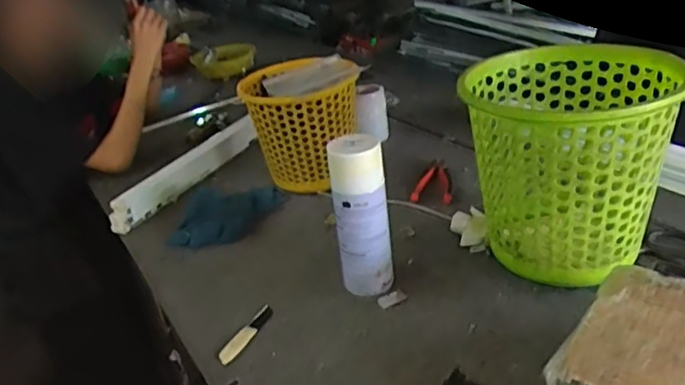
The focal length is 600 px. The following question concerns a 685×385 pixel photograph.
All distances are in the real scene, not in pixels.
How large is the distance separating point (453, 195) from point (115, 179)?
2.362ft

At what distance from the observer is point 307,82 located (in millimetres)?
1037

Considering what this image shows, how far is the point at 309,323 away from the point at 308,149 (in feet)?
1.148

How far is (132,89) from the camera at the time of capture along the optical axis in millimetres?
1266

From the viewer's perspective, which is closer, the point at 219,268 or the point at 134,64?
the point at 219,268

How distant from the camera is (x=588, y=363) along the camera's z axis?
0.496 meters

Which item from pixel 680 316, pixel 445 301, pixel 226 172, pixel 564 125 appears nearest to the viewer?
pixel 680 316

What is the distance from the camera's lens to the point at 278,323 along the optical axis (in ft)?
2.571

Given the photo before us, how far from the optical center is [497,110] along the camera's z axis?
26.02 inches

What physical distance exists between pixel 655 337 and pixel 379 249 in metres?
0.347

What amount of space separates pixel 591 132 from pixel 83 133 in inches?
48.31

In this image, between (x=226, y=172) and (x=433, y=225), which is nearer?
(x=433, y=225)

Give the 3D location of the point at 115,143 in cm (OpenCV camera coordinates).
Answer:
(-47.6, -10.3, 124.6)

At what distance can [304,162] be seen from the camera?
1.040m

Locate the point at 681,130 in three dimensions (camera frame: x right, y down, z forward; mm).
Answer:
(737, -134, 1294)

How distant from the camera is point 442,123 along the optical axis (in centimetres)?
144.3

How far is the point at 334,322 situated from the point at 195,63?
1.240m

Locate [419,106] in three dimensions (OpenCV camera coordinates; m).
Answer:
(0.200, -0.221, 1.543)

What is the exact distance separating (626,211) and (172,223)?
72.0 cm

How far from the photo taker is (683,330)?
0.507 meters

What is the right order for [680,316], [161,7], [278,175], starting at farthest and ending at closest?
[161,7] > [278,175] > [680,316]

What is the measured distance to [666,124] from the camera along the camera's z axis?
63.7cm

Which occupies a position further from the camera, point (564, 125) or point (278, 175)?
point (278, 175)
